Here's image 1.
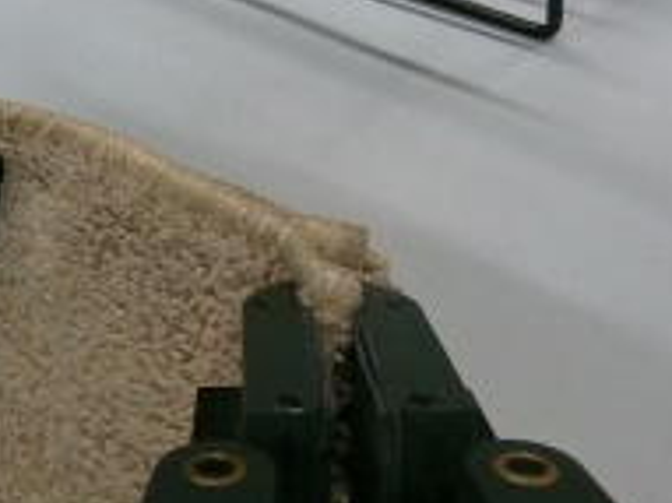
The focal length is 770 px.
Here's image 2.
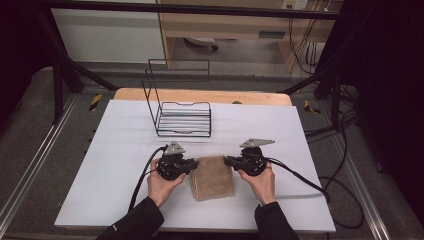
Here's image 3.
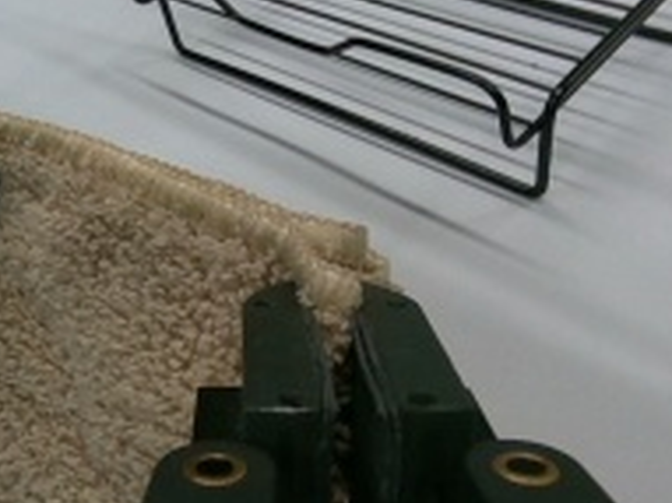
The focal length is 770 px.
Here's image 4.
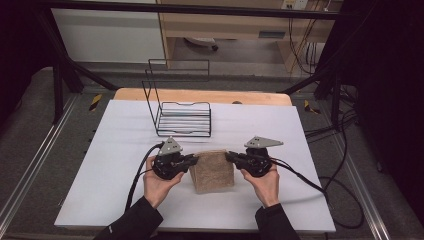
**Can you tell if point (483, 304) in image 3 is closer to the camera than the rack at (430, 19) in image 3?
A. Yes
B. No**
A.

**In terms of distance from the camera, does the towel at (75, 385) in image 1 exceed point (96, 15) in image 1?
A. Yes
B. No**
B.

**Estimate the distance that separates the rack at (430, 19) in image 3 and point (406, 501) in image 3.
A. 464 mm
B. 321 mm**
B.

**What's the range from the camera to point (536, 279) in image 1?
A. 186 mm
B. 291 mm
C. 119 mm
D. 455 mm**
A.

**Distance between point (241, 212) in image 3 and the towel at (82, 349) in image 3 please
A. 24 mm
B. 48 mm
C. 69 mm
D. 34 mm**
B.

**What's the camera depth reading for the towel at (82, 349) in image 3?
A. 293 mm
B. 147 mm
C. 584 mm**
B.

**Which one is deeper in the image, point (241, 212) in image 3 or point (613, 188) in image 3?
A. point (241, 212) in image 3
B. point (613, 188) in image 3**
B.

